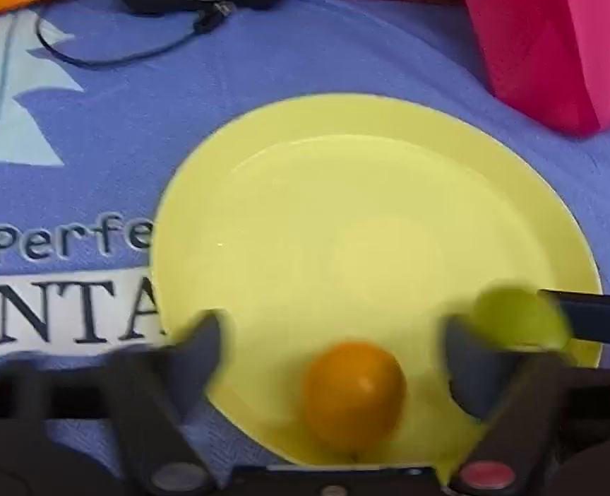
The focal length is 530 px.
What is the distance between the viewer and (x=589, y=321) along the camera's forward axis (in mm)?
173

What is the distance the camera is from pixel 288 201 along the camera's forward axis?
230 mm

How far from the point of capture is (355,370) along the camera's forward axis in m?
0.155

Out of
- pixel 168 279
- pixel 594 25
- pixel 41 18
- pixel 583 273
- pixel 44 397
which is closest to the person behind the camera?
pixel 44 397

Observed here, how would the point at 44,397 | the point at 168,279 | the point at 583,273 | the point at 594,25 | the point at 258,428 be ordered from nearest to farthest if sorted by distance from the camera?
the point at 44,397 → the point at 258,428 → the point at 168,279 → the point at 583,273 → the point at 594,25

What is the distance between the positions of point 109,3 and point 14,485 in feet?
1.102

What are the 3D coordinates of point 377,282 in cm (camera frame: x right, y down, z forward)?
(2.9, 1.4, 21.1)

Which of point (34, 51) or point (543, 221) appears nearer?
point (543, 221)

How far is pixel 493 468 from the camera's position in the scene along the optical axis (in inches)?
2.49

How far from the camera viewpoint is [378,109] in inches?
10.06

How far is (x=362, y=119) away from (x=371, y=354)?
5.37 inches

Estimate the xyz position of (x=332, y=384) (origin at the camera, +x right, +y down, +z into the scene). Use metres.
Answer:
(0.008, 0.041, 0.155)

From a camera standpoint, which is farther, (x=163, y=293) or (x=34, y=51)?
(x=34, y=51)

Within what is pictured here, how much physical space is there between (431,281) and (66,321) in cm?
14.5

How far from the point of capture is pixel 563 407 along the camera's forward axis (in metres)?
0.083

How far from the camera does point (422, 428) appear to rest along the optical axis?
0.569ft

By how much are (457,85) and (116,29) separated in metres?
0.214

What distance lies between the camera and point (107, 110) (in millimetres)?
247

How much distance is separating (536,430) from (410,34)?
11.91 inches

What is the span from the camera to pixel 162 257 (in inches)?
7.23

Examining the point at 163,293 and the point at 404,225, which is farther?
the point at 404,225

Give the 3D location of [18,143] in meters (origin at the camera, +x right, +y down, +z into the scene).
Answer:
(-0.139, -0.047, 0.225)

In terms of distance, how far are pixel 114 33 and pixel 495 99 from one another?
23.8cm
